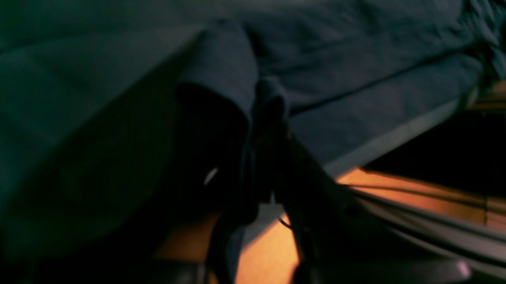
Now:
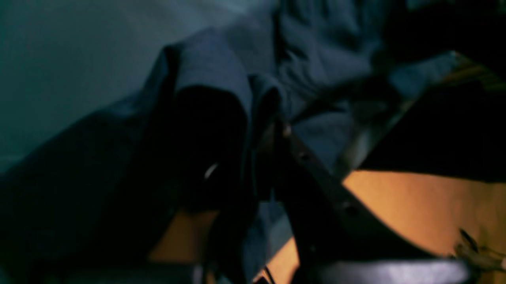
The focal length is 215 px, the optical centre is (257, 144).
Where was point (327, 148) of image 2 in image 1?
[468, 75]
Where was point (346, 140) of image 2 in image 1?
[475, 77]
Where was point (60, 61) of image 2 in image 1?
out of view
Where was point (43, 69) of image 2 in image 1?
out of view
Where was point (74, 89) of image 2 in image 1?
out of view
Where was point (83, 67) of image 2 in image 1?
out of view
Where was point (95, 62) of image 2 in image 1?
out of view
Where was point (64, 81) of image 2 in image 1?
out of view
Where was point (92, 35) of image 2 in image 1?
out of view
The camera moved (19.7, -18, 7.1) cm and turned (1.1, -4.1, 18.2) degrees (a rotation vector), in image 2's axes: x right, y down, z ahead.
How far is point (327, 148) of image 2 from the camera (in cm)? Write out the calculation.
Match in image 1: (468, 75)
Lens distortion: small
Corrected for the turn = (468, 75) rotated by (-1.1, 4.1, -18.2) degrees = (463, 6)
Parallax in y = 6 - 148 = -142 px
Pixels from centre = 6 - 144 = -138 px
Depth = (focal length * move down - pixels from centre * move ahead) / parallax = (215 * (-18) - (-138) * 7.1) / (-142) = (-3870 - (-979.8)) / (-142) = -2890.2 / (-142) = 20.4 cm
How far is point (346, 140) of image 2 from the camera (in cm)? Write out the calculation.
Match in image 1: (475, 77)
Lens distortion: small
Corrected for the turn = (475, 77) rotated by (-1.1, 4.1, -18.2) degrees = (472, 5)
Parallax in y = 5 - 140 = -135 px
Pixels from centre = 5 - 144 = -139 px
Depth = (focal length * move down - pixels from centre * move ahead) / parallax = (215 * (-18) - (-139) * 7.1) / (-135) = (-3870 - (-986.9)) / (-135) = -2883.1 / (-135) = 21.4 cm
